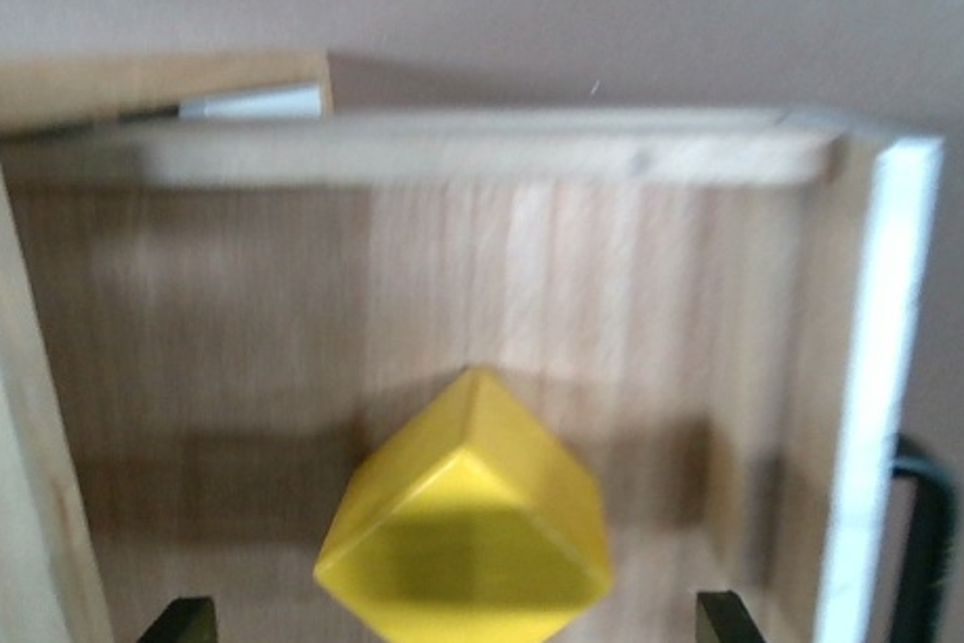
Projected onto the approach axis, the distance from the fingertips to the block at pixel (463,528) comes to 6 mm.
